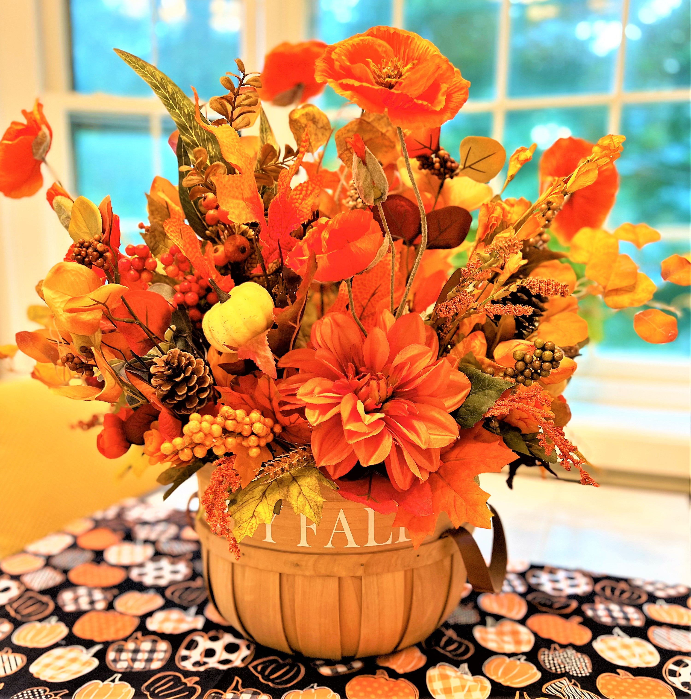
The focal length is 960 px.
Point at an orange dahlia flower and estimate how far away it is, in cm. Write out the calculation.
Location: (377, 395)
Edge pixels: (311, 347), (444, 446)
Size in pixels = √((444 − 311)² + (446 − 347)²) = 166 px
Physical size ≈ 12.8 cm
Distance = focal length × physical size ÷ size in pixels = 960 × 12.8 ÷ 166 = 74.0 cm
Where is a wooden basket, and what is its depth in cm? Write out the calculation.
Location: (337, 580)
Edge pixels: (205, 578), (501, 582)
Size in pixels = √((501 − 205)² + (582 − 578)²) = 296 px
Physical size ≈ 26.2 cm
Distance = focal length × physical size ÷ size in pixels = 960 × 26.2 ÷ 296 = 85.0 cm
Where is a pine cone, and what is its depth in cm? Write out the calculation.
Location: (181, 381)
Edge pixels: (163, 355), (201, 407)
Size in pixels = √((201 − 163)² + (407 − 355)²) = 64 px
Physical size ≈ 5.0 cm
Distance = focal length × physical size ÷ size in pixels = 960 × 5.0 ÷ 64 = 75.0 cm
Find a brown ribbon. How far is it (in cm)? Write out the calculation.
Location: (476, 559)
Edge pixels: (488, 503), (492, 591)
Size in pixels = √((492 − 488)² + (591 − 503)²) = 88 px
Physical size ≈ 8.3 cm
Distance = focal length × physical size ÷ size in pixels = 960 × 8.3 ÷ 88 = 90.5 cm
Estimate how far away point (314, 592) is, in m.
0.835
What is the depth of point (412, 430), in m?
0.723
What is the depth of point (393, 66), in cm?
70.9
